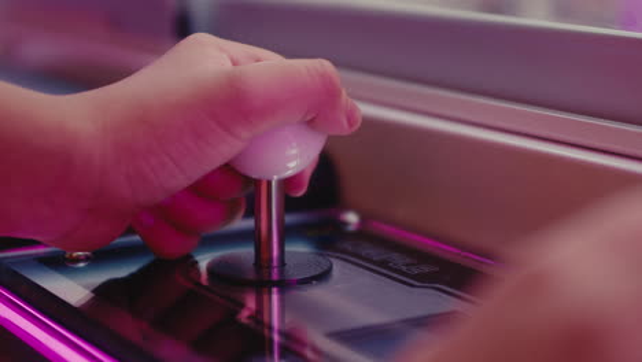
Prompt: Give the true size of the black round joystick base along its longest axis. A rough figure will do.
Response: I make the black round joystick base about 42 mm.

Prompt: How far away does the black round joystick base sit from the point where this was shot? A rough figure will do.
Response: Roughly 441 mm.

